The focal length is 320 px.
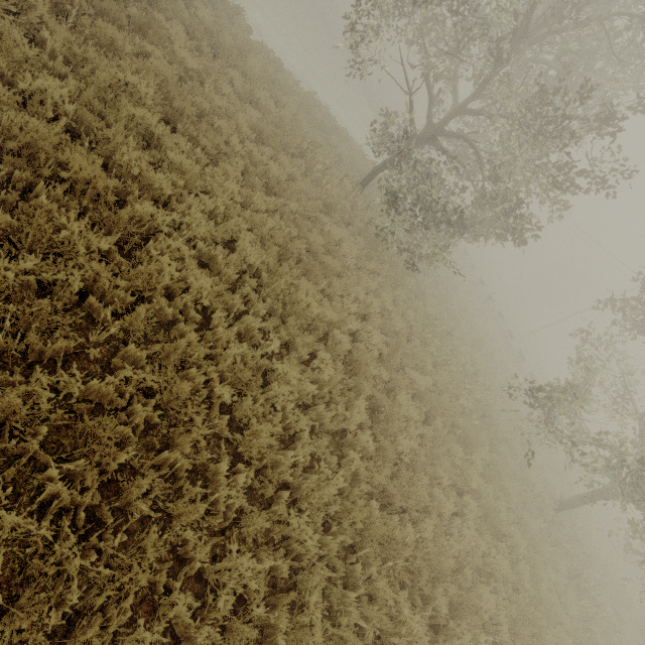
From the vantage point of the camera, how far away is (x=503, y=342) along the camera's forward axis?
81.6 feet

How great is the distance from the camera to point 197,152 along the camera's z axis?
275 inches

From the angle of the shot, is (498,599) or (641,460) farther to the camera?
(641,460)

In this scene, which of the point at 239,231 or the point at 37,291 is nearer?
the point at 37,291

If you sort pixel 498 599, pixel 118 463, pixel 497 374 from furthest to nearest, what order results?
pixel 497 374, pixel 498 599, pixel 118 463

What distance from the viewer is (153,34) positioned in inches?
303

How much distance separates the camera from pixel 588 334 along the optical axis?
571 inches

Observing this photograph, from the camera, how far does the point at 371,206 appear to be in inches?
569

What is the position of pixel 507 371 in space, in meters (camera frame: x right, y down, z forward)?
(11.33, 3.00, 19.77)

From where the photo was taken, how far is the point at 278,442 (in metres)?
4.66

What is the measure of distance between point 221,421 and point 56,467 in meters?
1.71

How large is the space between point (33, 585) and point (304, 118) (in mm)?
16408

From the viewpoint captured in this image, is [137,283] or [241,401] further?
[241,401]

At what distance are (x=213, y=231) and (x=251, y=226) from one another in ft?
4.67

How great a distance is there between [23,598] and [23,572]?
23 cm

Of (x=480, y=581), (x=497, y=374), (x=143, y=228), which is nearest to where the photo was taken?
(x=143, y=228)

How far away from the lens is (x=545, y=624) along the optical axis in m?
7.91

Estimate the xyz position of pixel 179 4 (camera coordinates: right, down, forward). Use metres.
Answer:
(-4.32, -9.63, 9.77)

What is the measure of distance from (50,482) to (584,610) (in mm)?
14494

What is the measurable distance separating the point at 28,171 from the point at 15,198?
0.59m

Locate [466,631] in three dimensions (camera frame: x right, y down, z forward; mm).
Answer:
(2460, 5290, 5523)

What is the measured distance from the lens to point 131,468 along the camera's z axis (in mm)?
3525

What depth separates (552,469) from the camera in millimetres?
15859
